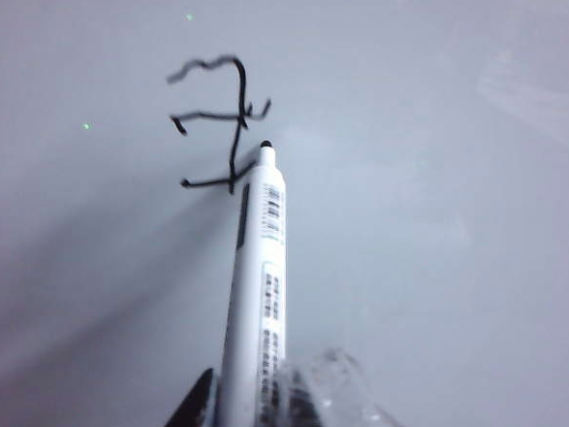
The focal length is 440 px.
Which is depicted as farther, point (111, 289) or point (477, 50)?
point (111, 289)

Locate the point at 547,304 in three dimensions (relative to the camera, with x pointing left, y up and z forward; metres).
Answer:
(-0.113, -0.039, 0.189)

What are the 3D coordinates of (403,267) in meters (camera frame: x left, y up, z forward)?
(-0.052, -0.023, 0.191)

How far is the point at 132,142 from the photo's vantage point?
0.605 feet

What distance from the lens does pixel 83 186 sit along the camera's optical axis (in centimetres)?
19.5

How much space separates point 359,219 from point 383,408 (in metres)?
0.106

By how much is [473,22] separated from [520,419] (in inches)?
7.38

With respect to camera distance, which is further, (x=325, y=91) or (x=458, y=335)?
(x=458, y=335)

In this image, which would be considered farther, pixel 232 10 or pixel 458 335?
pixel 458 335

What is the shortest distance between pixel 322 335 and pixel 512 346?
86 mm

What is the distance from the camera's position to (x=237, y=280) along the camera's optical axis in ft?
0.388

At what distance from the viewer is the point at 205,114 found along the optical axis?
0.175 metres

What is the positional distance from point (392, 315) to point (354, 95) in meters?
0.102

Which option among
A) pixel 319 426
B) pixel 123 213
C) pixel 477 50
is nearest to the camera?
pixel 319 426

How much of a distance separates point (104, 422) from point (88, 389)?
0.026 meters

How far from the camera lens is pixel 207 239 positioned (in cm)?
19.9

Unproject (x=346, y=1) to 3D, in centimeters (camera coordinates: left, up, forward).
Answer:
(-2.1, 7.3, 15.2)

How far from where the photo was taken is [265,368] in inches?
3.88

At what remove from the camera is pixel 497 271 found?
0.186m

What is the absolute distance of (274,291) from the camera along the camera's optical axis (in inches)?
4.52

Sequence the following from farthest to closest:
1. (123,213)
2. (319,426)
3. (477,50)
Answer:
(123,213) > (477,50) > (319,426)

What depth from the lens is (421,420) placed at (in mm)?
226

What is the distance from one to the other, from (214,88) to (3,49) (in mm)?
85
